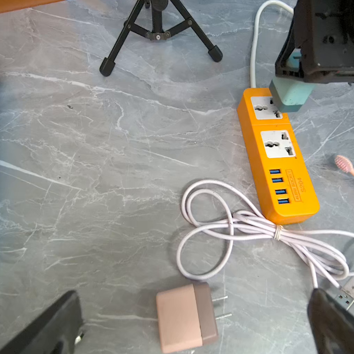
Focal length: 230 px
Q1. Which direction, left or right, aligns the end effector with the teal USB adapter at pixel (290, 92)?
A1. right

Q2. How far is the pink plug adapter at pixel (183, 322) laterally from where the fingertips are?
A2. 1.0 centimeters to the left

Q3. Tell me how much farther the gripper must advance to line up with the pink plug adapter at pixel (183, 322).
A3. 5.1 centimeters

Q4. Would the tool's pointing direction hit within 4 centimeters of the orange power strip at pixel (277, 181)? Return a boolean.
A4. false

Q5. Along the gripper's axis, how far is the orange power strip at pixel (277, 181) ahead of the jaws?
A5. 15.1 centimeters

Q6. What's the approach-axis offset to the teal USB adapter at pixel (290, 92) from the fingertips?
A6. 18.6 centimeters

